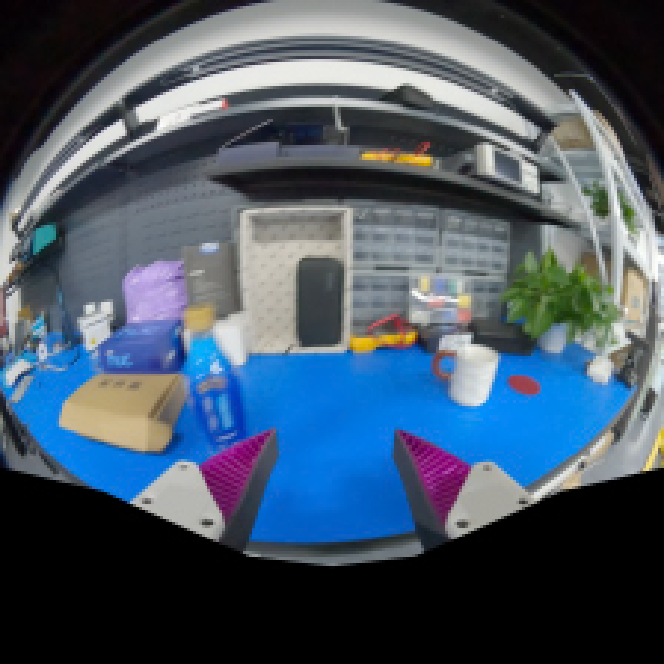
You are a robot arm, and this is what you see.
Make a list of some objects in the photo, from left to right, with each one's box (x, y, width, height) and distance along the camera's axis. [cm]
1. blue tissue pack: [95, 320, 89, 54], 43.1 cm
2. purple plastic bag: [122, 261, 65, 62], 56.4 cm
3. blue bottle: [184, 305, 62, 146], 22.3 cm
4. beige pegboard tray: [240, 208, 113, 145], 61.8 cm
5. black case: [296, 258, 48, 89], 58.5 cm
6. yellow tool: [350, 332, 68, 21], 63.3 cm
7. white mug: [433, 344, 68, 62], 39.2 cm
8. black case: [471, 320, 66, 36], 59.3 cm
9. red round coaster: [507, 376, 33, 21], 44.8 cm

